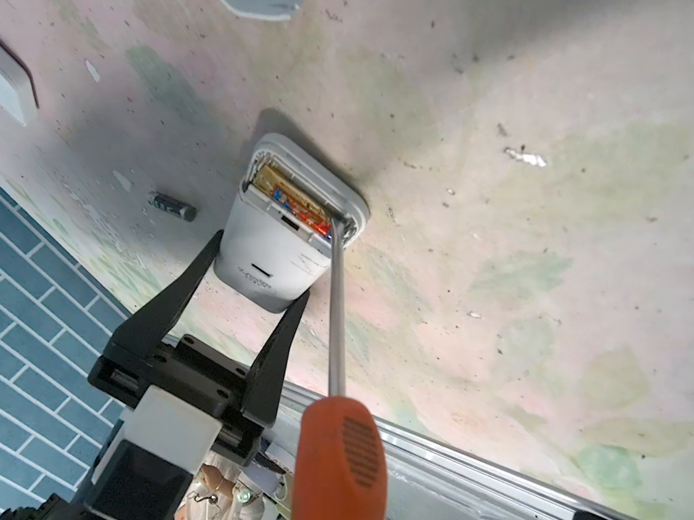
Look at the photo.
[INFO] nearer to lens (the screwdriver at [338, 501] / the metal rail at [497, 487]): screwdriver
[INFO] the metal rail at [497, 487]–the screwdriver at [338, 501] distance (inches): 11.3
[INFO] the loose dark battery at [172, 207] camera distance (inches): 11.1
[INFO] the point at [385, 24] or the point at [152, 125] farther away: point at [152, 125]
